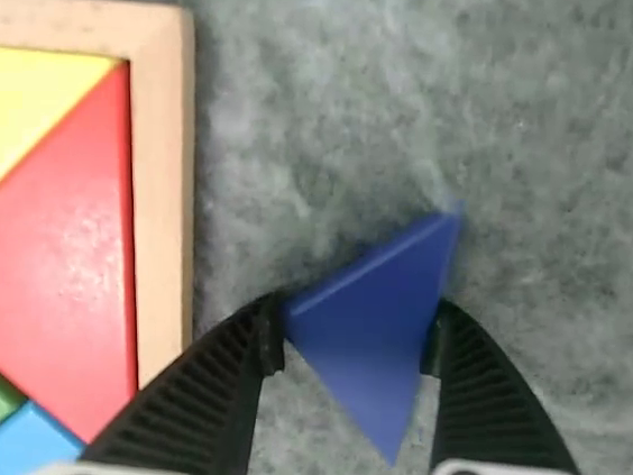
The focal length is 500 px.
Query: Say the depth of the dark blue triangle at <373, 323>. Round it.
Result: Around 0.11 m.
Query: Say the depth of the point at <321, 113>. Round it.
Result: Around 0.10 m.
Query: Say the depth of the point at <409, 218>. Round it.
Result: Around 0.11 m.
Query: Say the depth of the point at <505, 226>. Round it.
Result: Around 0.11 m.
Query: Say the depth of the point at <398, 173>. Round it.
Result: Around 0.11 m.
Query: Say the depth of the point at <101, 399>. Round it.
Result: Around 0.12 m.
